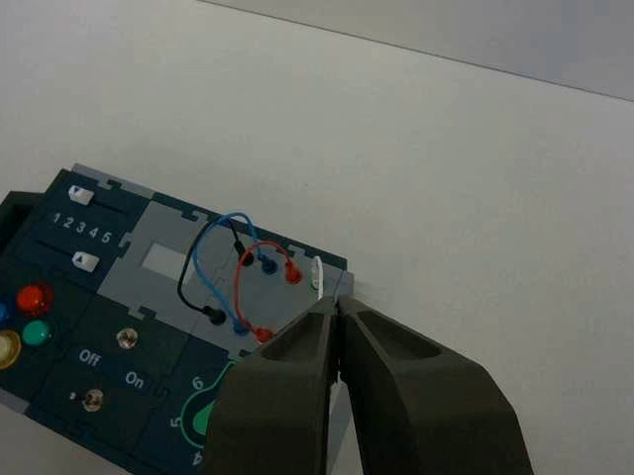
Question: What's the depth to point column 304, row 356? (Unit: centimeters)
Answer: 9.1cm

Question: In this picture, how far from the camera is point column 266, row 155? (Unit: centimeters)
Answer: 51.6cm

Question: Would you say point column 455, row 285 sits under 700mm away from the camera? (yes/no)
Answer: Yes

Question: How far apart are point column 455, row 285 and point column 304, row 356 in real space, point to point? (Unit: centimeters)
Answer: 37.5cm

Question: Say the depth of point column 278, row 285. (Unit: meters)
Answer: 0.365m

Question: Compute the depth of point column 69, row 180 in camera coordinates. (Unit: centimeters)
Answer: 42.1cm

